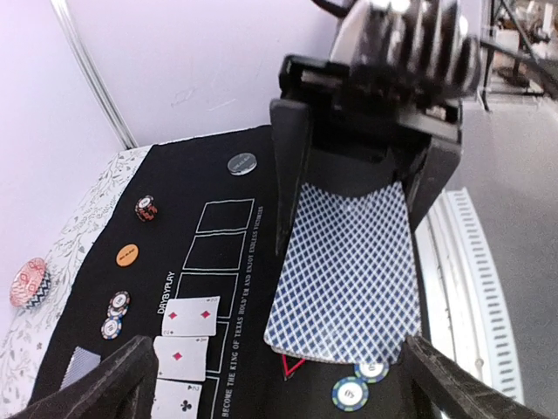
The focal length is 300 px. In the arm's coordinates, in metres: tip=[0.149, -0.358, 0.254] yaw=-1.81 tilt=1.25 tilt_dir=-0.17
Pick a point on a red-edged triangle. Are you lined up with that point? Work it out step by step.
Red-edged triangle: pixel (289, 370)
Where the gripper would land, going straight down: (326, 415)
Offset right in the picture ≈ -0.038 m
Offset up in the picture ≈ 0.056 m
Picture right, in the arm's axes = (cos(yaw), sin(yaw)) = (cos(-1.81), sin(-1.81)) = (-0.237, -0.972)
Picture up, in the arm's axes = (-sin(yaw), cos(yaw)) = (0.972, -0.237)
Move = offset right × picture right + offset up × picture up = -0.038 × (-0.237, -0.972) + 0.056 × (0.972, -0.237) = (0.063, 0.024) m
Goal = tip + move = (0.149, -0.358) + (0.063, 0.024) = (0.212, -0.334) m
Distance to move = √(0.063² + 0.024²) = 0.067 m
Lined up (within 0.02 m)? 0.067 ≥ 0.02, so no
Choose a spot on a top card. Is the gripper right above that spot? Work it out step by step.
Top card: pixel (188, 316)
Where the gripper would land, going straight down: (326, 415)
Offset right in the picture ≈ -0.179 m
Offset up in the picture ≈ 0.134 m
Picture right, in the arm's axes = (cos(yaw), sin(yaw)) = (cos(-1.81), sin(-1.81)) = (-0.237, -0.972)
Picture up, in the arm's axes = (-sin(yaw), cos(yaw)) = (0.972, -0.237)
Move = offset right × picture right + offset up × picture up = -0.179 × (-0.237, -0.972) + 0.134 × (0.972, -0.237) = (0.173, 0.142) m
Goal = tip + move = (0.149, -0.358) + (0.173, 0.142) = (0.322, -0.216) m
Distance to move = √(0.173² + 0.142²) = 0.224 m
Lined up (within 0.02 m)? 0.224 ≥ 0.02, so no
